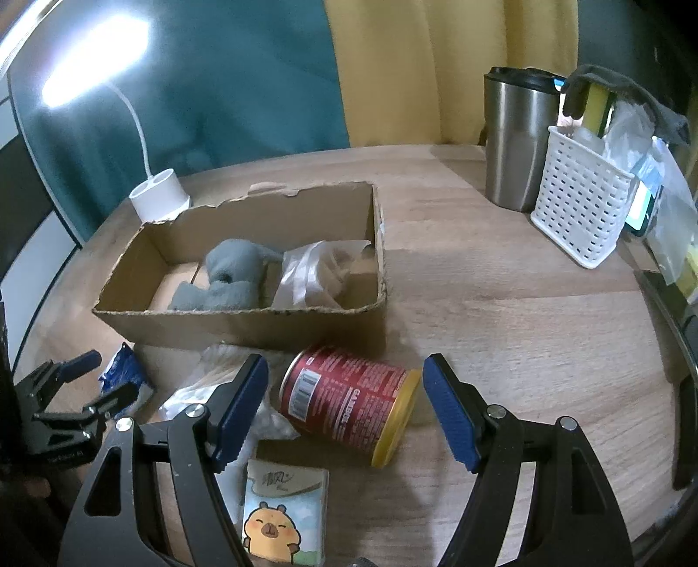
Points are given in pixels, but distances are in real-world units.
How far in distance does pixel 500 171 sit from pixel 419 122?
0.688ft

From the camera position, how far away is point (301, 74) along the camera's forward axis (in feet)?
1.082

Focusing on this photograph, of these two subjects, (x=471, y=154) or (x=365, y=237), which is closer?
(x=365, y=237)

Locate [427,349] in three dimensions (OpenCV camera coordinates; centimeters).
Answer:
(5.9, 4.3, 18.2)

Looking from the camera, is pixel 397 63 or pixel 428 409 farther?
pixel 397 63

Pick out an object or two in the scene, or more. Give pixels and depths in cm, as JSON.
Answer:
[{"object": "red can", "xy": [349, 401], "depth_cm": 11.6}]

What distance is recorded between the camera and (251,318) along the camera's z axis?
0.469 feet

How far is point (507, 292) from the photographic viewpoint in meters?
0.200

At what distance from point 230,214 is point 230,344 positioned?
13.0 centimetres

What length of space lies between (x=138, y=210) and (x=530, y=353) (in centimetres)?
54.1

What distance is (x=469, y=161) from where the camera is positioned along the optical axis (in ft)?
1.182

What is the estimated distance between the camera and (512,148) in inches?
8.39

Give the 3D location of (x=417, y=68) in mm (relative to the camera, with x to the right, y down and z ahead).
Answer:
(110, -333, 297)

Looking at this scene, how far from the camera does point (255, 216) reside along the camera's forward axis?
233mm

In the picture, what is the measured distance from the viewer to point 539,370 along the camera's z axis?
152 mm

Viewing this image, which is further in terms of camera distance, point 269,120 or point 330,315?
point 269,120

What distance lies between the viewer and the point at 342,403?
11.6cm

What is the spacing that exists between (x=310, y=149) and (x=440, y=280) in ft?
1.229
